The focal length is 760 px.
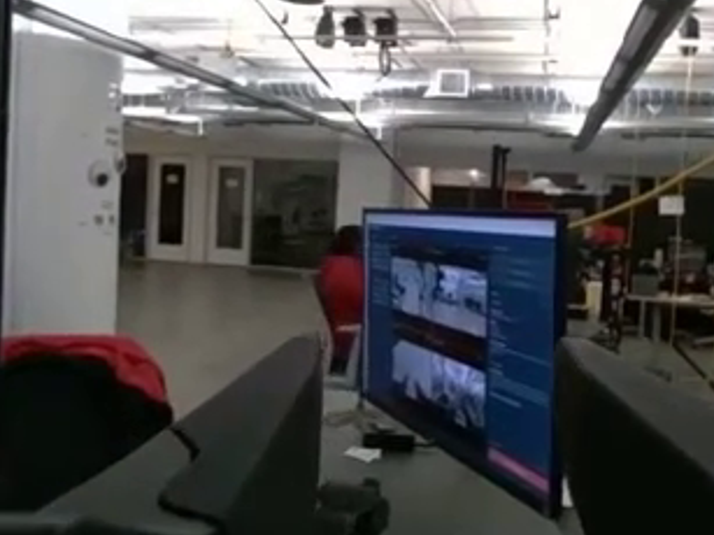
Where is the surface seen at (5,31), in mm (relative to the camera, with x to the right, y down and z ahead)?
(-348, -234, 740)

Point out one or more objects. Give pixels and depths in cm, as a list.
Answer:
- monitor (463,352): 126.0 cm

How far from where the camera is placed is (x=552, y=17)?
5.246 m

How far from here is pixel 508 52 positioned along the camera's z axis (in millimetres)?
5531

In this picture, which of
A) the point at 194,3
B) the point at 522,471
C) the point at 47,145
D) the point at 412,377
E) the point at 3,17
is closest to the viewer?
the point at 3,17

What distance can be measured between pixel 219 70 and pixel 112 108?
1.046 metres

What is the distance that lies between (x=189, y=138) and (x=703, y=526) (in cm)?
586.9

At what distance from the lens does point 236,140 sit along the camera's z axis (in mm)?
5684

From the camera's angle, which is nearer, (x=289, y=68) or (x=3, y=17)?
(x=3, y=17)

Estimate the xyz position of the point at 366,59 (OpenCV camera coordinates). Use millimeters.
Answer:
(72, -1554, 5566)

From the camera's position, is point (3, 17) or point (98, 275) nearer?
point (3, 17)

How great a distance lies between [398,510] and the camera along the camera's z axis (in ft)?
4.417

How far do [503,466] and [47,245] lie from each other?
4.096 metres

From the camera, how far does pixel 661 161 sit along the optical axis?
567.1cm

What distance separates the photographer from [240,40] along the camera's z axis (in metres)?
5.505

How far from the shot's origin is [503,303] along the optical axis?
1.140 m

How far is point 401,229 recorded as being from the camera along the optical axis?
1.476 meters

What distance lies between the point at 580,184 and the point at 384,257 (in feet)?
14.813
